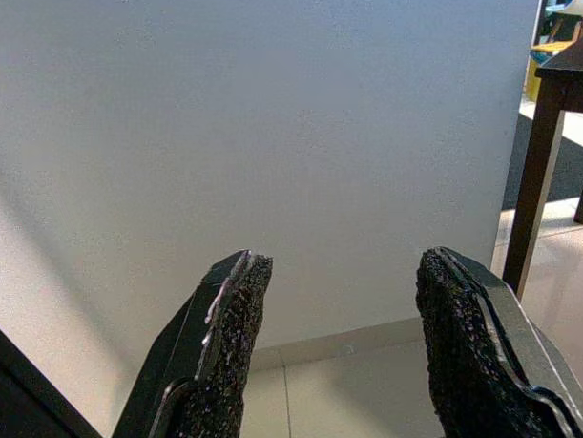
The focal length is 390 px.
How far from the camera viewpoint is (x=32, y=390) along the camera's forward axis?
0.639 meters

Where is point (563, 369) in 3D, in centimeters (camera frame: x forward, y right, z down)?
(6.3, 4.5, 2.5)

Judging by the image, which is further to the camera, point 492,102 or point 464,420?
point 492,102

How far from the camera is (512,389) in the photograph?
0.205 ft

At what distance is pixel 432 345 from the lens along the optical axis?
9.0cm

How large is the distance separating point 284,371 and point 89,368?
0.427m

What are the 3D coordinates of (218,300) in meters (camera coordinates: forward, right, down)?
(0.081, -0.015, 0.017)

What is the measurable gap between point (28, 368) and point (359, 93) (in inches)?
27.35

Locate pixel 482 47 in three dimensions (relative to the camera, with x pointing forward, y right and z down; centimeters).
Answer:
(60.6, 30.5, -27.4)

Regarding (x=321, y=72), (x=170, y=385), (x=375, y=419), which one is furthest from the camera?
(x=375, y=419)

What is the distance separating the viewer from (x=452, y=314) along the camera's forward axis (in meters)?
0.080

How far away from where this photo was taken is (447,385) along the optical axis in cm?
8.0

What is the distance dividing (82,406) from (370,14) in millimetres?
849

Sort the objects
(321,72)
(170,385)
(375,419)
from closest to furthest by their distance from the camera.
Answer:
(170,385) → (321,72) → (375,419)

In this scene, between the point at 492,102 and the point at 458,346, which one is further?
the point at 492,102

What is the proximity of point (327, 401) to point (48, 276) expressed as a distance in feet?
2.060

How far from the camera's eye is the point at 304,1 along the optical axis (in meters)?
0.542

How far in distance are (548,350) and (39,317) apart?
79.3 cm

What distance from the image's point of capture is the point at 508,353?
6.6 cm

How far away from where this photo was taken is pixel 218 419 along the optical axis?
2.89 inches

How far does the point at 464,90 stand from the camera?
2.108 feet

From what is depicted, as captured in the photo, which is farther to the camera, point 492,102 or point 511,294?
point 492,102

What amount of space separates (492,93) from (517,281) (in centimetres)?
43.3
